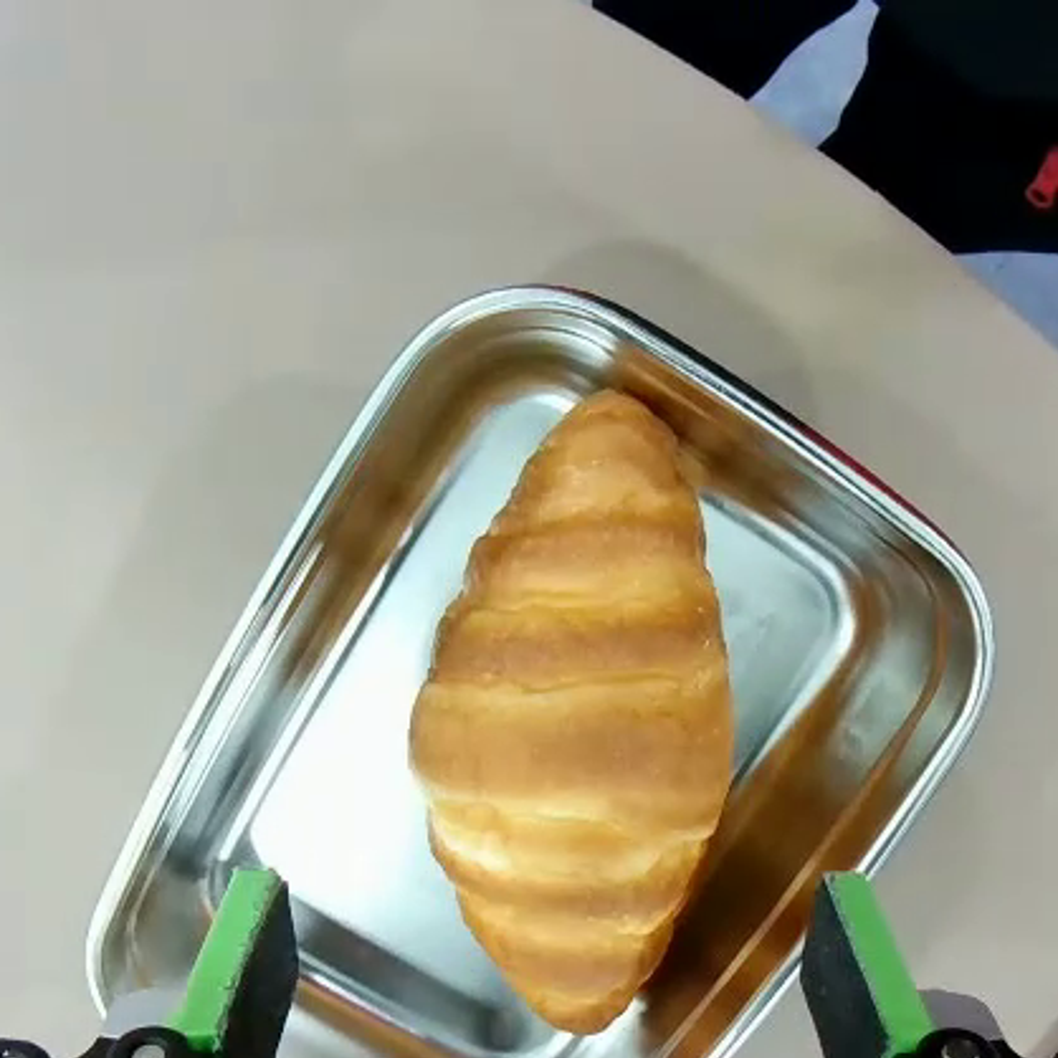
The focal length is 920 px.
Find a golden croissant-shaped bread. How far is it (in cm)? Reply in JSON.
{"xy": [570, 720], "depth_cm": 17.2}
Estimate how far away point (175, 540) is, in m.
0.208
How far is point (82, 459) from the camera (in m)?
0.204
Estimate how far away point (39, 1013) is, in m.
0.232
